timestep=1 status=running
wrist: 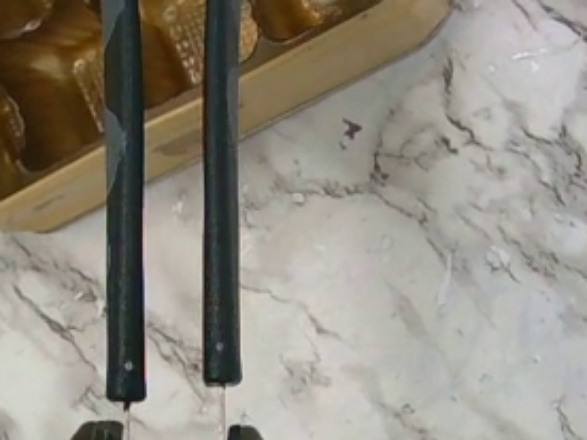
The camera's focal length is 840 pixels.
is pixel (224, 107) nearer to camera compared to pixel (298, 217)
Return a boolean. True
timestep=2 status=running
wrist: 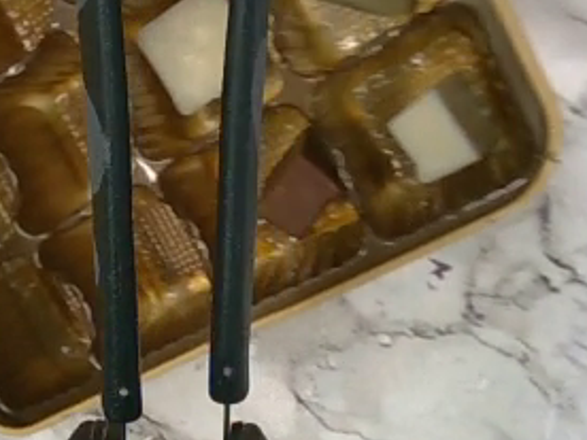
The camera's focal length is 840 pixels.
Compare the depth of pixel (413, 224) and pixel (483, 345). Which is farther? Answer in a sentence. Between pixel (413, 224) and pixel (483, 345), the object deeper in the scene is pixel (483, 345).
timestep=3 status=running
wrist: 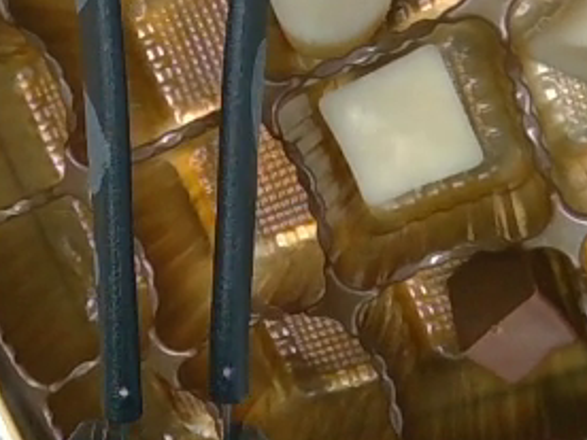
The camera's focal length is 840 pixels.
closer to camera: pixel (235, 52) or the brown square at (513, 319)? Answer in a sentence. Of the brown square at (513, 319) and pixel (235, 52), the one nearer the lens is pixel (235, 52).
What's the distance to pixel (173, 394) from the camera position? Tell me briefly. Pixel (173, 394) is at a depth of 23.4 cm.
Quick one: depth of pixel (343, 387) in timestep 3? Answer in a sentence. The camera is separated from pixel (343, 387) in timestep 3 by 22.3 cm.
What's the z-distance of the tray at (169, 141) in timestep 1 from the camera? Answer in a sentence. In camera coordinates, the tray at (169, 141) in timestep 1 has a depth of 25.7 cm.
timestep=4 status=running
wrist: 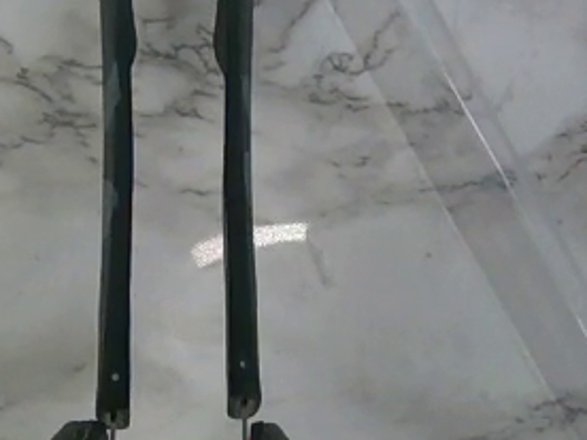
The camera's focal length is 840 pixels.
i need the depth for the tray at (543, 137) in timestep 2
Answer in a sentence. Looking through the camera, the tray at (543, 137) in timestep 2 is about 19.3 cm away.
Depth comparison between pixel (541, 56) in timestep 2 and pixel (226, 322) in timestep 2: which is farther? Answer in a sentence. Between pixel (541, 56) in timestep 2 and pixel (226, 322) in timestep 2, the greater distance from the camera belongs to pixel (541, 56) in timestep 2.
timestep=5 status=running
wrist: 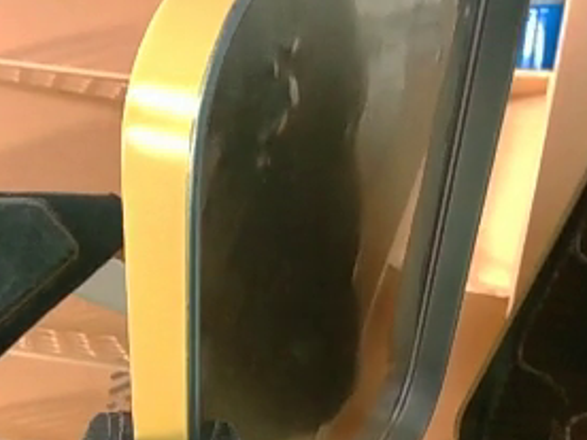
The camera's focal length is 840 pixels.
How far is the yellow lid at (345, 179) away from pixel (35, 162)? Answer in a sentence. The Euclidean distance from the yellow lid at (345, 179) to pixel (35, 162) measures 43.1 cm.
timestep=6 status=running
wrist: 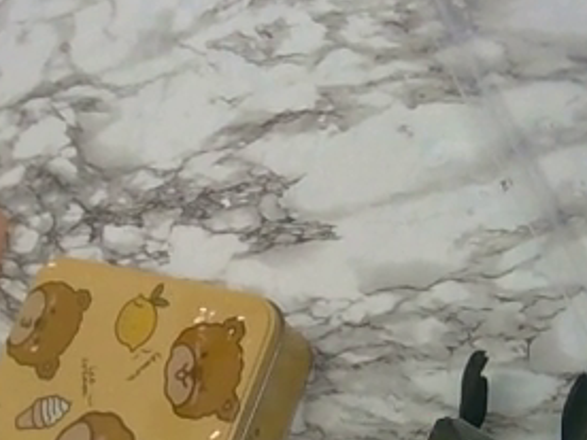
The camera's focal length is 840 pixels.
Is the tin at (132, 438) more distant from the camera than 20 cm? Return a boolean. True
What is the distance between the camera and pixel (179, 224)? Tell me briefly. Pixel (179, 224) sits 59.0 cm from the camera.
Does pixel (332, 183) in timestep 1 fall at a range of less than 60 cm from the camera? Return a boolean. True
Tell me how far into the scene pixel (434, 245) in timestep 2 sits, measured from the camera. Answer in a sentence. In camera coordinates, pixel (434, 245) in timestep 2 has a depth of 20.0 cm.
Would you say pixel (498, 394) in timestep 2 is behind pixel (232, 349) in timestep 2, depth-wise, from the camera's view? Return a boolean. True
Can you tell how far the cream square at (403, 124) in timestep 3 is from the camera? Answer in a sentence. The cream square at (403, 124) in timestep 3 sits 18.3 cm from the camera.
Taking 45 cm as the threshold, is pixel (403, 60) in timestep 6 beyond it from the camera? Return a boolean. True
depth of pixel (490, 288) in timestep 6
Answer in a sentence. The distance between the lens and pixel (490, 288) in timestep 6 is 48.2 cm.
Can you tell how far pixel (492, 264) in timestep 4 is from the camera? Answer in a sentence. Seen from the camera, pixel (492, 264) in timestep 4 lies at a depth of 26.6 cm.
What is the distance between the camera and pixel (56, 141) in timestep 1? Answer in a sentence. Along the camera's viewing axis, pixel (56, 141) in timestep 1 is 27.5 cm out.
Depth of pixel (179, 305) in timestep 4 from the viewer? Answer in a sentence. The range from the camera to pixel (179, 305) in timestep 4 is 24.3 cm.
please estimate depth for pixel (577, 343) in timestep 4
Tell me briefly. Pixel (577, 343) in timestep 4 is at a depth of 27.3 cm.
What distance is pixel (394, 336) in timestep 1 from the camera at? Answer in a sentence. The z-distance from the camera to pixel (394, 336) in timestep 1 is 27.8 cm.
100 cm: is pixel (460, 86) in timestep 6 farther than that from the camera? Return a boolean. False
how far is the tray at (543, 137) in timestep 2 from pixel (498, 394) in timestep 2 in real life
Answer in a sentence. The segment joining pixel (498, 394) in timestep 2 and the tray at (543, 137) in timestep 2 has a length of 9.9 cm.
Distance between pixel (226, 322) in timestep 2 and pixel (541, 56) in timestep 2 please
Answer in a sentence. The distance of pixel (226, 322) in timestep 2 from pixel (541, 56) in timestep 2 is about 16.1 cm.
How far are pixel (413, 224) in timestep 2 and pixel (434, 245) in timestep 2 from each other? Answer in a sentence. Measured point to point, pixel (413, 224) in timestep 2 and pixel (434, 245) in timestep 2 are 1.0 cm apart.
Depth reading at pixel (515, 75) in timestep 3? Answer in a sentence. The estimated depth of pixel (515, 75) in timestep 3 from the camera is 15.6 cm.
